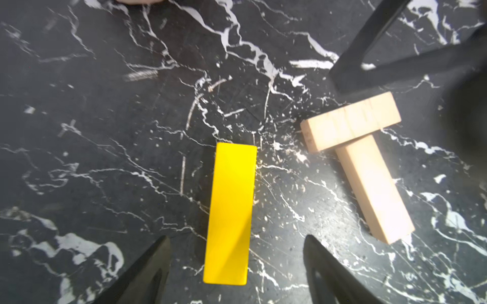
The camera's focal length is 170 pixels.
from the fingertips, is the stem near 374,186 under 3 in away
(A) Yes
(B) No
B

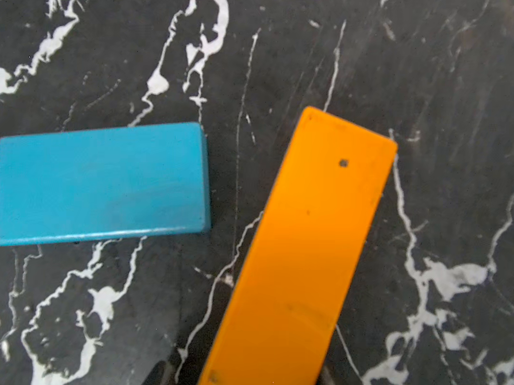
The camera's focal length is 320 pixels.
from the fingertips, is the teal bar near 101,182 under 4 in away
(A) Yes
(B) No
A

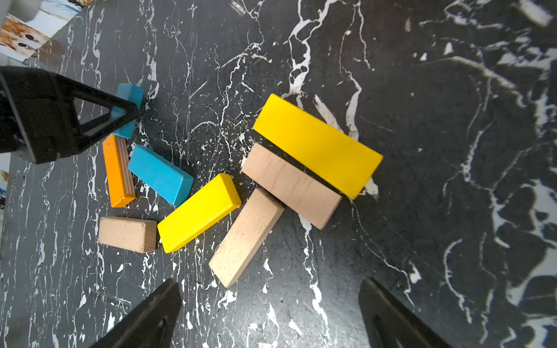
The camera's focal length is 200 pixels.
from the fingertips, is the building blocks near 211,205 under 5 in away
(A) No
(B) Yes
B

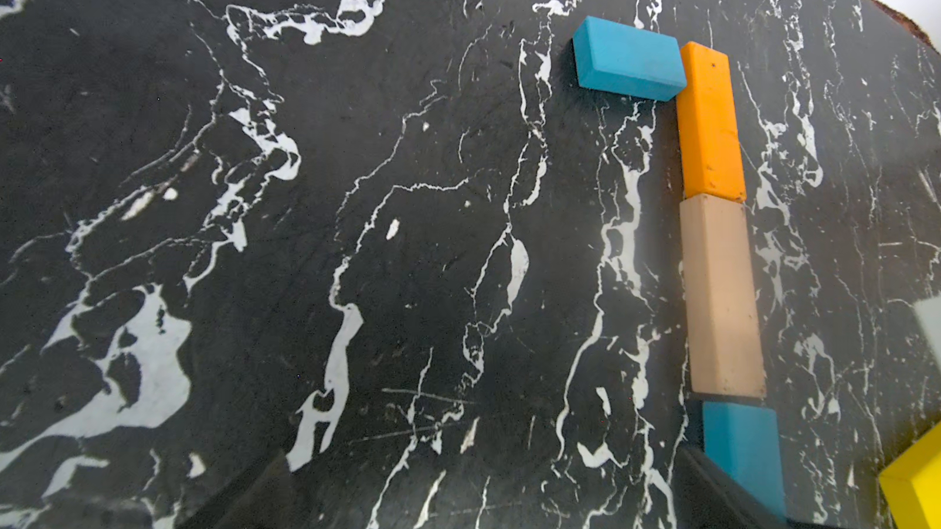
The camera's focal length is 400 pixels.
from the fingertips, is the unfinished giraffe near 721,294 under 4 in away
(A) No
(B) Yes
A

